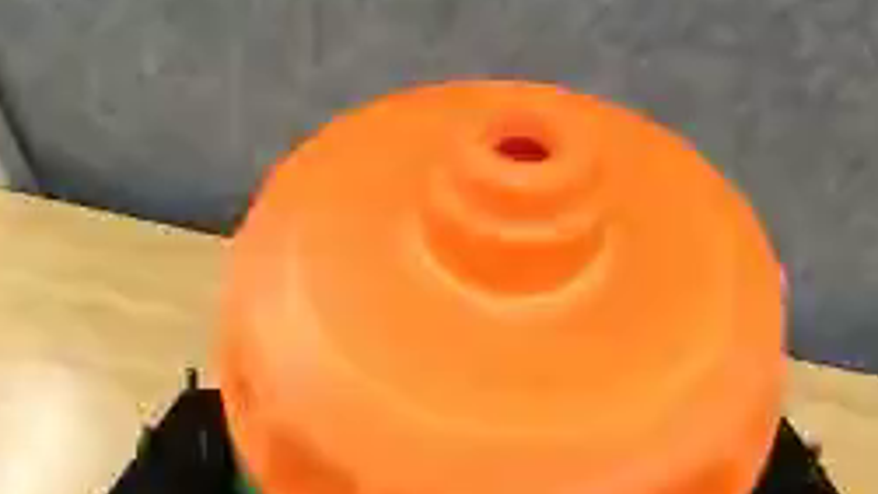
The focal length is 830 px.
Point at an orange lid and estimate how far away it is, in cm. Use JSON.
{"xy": [501, 327], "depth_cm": 8.7}
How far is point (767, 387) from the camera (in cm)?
9.4
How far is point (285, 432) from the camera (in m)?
0.088
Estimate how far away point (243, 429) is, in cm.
9.4
